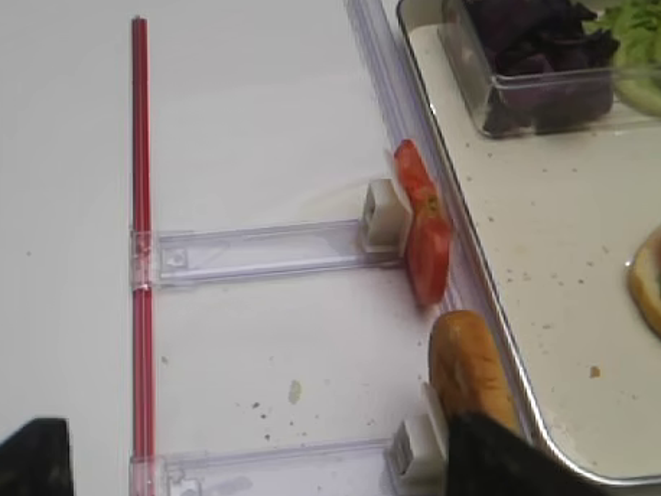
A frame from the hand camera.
<question>Straight-line distance, gripper fingertips to the tray at pixel (x=618, y=405) in inches? Just the number.</question>
<answer>11.4</answer>
<question>can u tell if the red strip at pixel (x=143, y=355) is left or right of gripper</question>
<answer>left</answer>
<question>Determine the axial distance between the fingertips and the red strip at pixel (x=143, y=355). Give it in inches. Just the number.</question>
<answer>9.2</answer>
